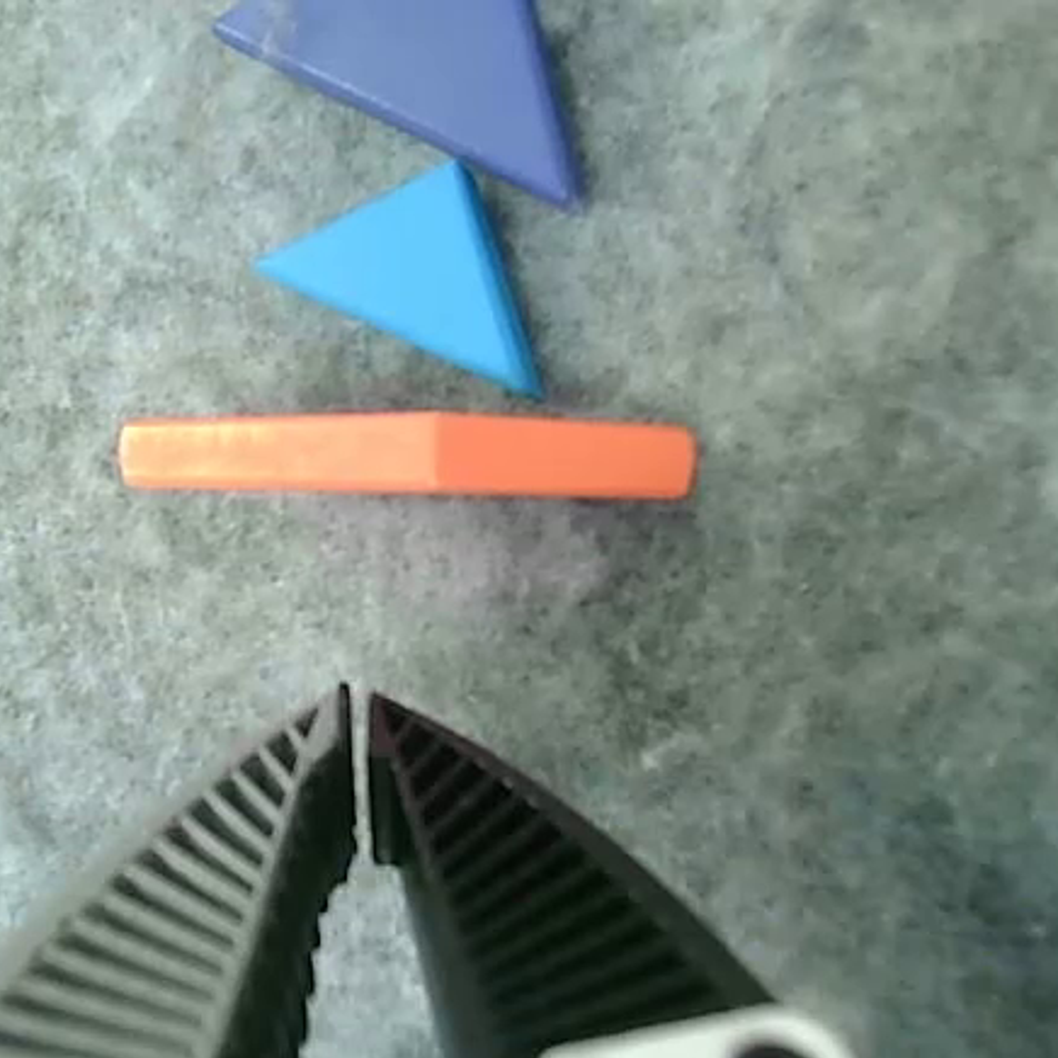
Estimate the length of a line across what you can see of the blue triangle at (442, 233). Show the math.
Physical size ≈ 2.6 cm
Edge pixels: (396, 335), (469, 176)
Apparent size = √((469 - 396)² + (335 - 176)²) = 175 px
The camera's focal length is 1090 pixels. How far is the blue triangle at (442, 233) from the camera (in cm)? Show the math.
Depth = focal length · physical size / apparent size = 1090 · 2.6 / 175 = 16.2 cm
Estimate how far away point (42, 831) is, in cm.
19.8
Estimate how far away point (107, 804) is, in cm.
19.3
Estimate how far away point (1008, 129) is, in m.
0.145
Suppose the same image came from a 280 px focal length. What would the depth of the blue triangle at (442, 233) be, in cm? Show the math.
Depth = focal length · physical size / apparent size = 280 · 2.6 / 175 = 4.2 cm
